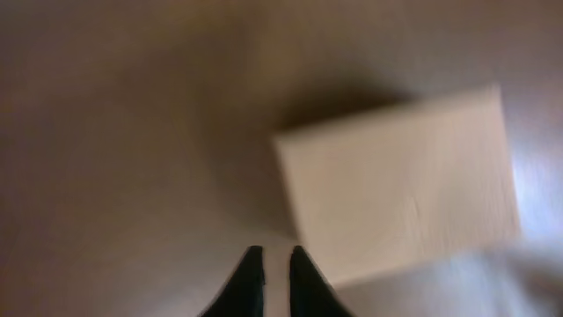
Input: Guess how far point <171, 47> is from the lens. Use inches.
Output: 12.8 in
Input: Depth to point <457, 143>, please. Use inches.
Output: 9.7 in
Input: Let me know whether point <90, 87> is farther from the camera than 9 in.
Output: yep
Input: What's the camera depth reading for point <317, 118>? Use inches.
Output: 13.4 in
